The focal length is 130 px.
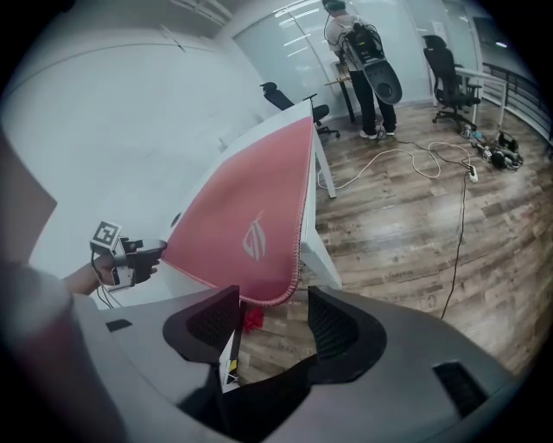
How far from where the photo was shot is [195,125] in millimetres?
779

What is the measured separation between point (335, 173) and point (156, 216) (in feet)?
4.86

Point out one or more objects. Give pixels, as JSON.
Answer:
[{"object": "black office chair", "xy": [443, 69]}, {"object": "person", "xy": [366, 97]}]

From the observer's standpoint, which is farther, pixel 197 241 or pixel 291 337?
pixel 291 337

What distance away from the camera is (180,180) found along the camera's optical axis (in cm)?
65.1

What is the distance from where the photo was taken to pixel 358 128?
1.53 meters

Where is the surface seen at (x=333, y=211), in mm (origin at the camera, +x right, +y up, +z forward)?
(470, 76, 1004)

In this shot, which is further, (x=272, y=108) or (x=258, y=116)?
(x=272, y=108)

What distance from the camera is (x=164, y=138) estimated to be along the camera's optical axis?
569 mm

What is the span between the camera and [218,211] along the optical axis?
0.752 ft

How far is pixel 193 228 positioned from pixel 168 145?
750mm

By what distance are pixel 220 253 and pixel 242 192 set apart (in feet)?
0.36

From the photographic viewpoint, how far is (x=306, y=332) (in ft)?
1.93

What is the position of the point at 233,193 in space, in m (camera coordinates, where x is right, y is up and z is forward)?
(-0.080, 0.052, 0.238)

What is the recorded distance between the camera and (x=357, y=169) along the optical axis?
3.663 ft

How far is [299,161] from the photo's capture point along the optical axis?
18.2 cm

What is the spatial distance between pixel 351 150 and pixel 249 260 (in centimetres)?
173.9

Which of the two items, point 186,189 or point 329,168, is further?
point 329,168
